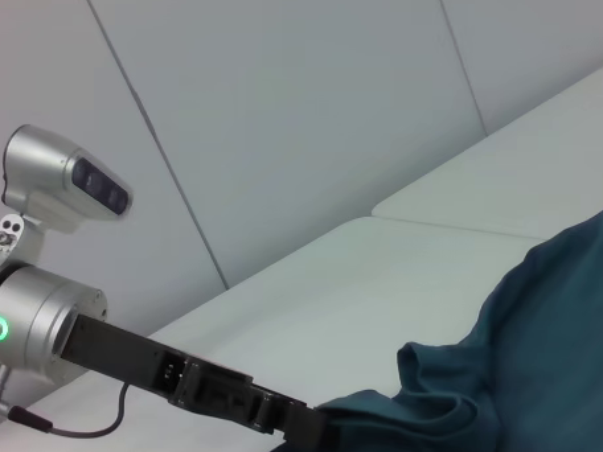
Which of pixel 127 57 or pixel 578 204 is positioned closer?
pixel 578 204

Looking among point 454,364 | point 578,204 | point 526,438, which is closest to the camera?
point 526,438

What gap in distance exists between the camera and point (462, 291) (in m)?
0.619

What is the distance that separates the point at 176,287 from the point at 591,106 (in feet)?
1.681

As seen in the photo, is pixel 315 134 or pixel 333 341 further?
pixel 315 134

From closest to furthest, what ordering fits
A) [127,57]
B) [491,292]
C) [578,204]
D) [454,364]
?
[454,364]
[491,292]
[578,204]
[127,57]

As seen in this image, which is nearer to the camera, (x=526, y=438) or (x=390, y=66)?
(x=526, y=438)

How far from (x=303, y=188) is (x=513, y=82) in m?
0.317

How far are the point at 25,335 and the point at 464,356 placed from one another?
0.847ft

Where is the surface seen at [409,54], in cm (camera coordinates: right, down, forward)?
(12.8, -20.4, 95.0)

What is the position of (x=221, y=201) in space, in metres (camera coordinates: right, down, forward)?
(-0.088, -0.027, 0.884)

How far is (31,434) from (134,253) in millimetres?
215

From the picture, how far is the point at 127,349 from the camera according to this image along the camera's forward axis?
1.434 ft

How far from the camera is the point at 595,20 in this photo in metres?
1.052

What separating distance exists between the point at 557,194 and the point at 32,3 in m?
0.521

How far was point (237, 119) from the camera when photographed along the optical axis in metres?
0.876

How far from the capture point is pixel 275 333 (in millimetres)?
697

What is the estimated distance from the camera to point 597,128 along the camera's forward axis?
2.737ft

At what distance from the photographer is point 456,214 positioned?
0.777m

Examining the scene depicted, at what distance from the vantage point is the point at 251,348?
27.18 inches

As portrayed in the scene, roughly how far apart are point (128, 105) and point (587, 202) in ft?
1.498

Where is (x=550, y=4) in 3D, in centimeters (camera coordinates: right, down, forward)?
(31.6, -28.2, 101.8)

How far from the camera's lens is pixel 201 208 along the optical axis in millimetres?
876
